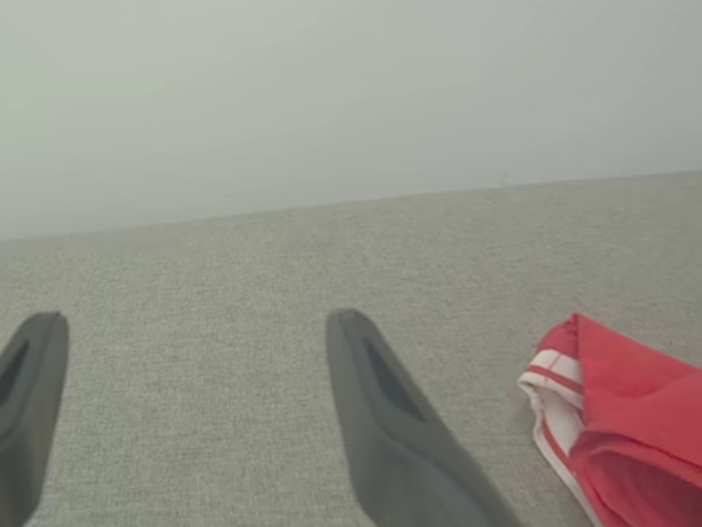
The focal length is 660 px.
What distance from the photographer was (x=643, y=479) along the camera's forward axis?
0.224 meters

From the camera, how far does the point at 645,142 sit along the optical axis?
72.7 centimetres

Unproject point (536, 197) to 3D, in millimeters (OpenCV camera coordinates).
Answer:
(129, -47, 502)

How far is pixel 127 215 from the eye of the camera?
0.666 meters

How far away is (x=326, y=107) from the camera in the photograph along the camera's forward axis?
2.145ft

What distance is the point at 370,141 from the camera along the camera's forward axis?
0.677 meters

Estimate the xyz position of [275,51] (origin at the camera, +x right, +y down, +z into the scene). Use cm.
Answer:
(-7.2, -20.1, 62.0)

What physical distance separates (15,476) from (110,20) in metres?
0.595

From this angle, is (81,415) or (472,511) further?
(81,415)

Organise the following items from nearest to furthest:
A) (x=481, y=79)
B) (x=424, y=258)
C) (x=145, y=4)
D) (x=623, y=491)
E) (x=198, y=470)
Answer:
(x=623, y=491) → (x=198, y=470) → (x=424, y=258) → (x=145, y=4) → (x=481, y=79)

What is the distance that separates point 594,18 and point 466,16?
11.9 cm

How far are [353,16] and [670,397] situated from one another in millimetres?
482

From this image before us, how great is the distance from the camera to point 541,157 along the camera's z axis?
2.348ft

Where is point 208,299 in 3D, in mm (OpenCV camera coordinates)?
(-84, 21, 377)

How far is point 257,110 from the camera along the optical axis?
64.3 centimetres

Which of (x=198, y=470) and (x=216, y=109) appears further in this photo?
(x=216, y=109)

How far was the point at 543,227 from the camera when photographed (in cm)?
45.0

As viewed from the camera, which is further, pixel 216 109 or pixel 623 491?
pixel 216 109

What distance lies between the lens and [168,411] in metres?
0.292

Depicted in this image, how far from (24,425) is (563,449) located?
0.235 m

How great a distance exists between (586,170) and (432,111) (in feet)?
0.583

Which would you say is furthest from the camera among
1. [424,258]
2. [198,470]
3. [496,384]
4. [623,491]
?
[424,258]

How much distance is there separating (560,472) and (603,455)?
37 millimetres
